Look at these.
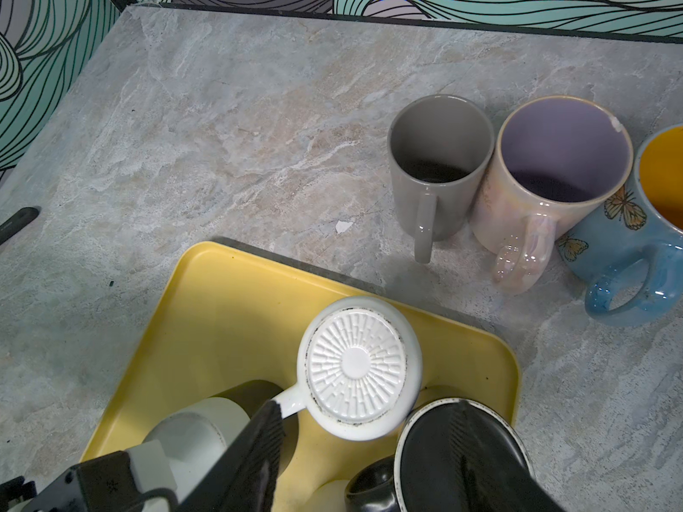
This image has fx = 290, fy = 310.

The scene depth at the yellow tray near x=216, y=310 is 339 mm.
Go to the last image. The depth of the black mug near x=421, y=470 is 169 mm.
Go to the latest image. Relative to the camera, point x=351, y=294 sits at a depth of 305 mm.
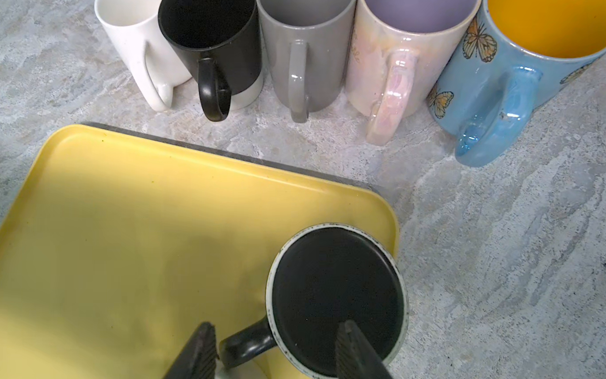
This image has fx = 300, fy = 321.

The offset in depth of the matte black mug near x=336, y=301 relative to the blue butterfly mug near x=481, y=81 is -62 mm.
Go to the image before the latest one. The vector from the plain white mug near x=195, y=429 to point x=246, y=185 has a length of 268 mm.
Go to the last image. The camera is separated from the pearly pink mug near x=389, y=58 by 223 mm.
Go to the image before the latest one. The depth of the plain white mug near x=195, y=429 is 209 mm.
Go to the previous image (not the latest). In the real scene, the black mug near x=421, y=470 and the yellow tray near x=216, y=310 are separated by 261 mm, point to point.
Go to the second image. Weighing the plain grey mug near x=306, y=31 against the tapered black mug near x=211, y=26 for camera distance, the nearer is the plain grey mug.
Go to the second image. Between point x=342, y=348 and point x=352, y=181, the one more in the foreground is point x=342, y=348.
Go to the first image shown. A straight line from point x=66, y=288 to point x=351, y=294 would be 376 mm long.
